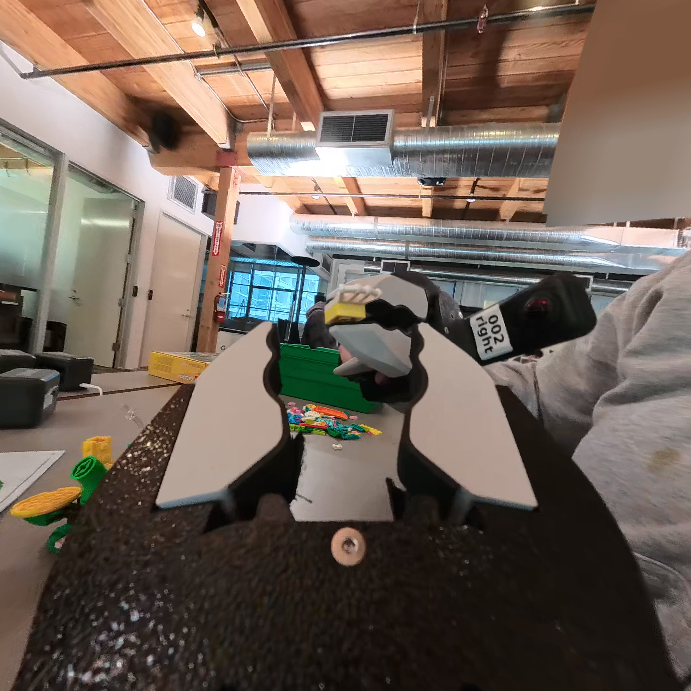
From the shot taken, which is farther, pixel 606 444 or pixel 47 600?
pixel 606 444

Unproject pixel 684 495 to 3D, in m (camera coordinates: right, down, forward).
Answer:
(0.156, 0.069, 0.133)

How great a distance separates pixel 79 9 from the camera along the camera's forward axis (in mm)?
2580

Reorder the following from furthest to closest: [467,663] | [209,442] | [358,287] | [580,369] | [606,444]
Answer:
[580,369] → [606,444] → [358,287] → [209,442] → [467,663]

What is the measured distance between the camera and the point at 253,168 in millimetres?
3692

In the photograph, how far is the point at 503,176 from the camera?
2651 mm

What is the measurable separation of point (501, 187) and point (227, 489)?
17.039 feet

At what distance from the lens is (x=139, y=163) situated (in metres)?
3.91

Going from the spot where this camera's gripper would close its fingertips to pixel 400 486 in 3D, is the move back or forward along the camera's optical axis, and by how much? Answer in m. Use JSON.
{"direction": "forward", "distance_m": 0.196}

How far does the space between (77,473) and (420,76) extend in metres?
3.73

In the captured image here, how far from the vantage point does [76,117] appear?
3184mm

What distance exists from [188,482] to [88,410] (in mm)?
514

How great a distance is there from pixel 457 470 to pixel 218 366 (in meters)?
0.08

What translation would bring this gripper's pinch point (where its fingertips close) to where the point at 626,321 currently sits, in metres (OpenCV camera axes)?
(0.251, -0.012, 0.116)

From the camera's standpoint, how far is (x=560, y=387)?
0.34 meters

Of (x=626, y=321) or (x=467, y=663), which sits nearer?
(x=467, y=663)

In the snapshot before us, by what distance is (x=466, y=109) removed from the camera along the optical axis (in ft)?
9.85

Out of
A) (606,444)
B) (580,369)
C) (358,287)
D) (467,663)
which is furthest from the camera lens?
(580,369)

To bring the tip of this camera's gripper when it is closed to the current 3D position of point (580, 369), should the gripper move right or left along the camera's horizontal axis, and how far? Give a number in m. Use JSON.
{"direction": "right", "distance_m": 0.251}

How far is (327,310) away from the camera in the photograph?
0.15 meters

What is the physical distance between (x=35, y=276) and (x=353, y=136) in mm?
3656

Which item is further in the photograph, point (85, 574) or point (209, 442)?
point (209, 442)

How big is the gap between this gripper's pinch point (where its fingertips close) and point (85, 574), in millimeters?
115

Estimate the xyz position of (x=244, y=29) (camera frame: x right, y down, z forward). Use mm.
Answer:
(-875, -2750, 2522)

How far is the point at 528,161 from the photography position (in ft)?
8.07

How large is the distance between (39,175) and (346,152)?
10.693 ft

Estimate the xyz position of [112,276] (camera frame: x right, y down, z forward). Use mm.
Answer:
(-3287, -974, 4095)
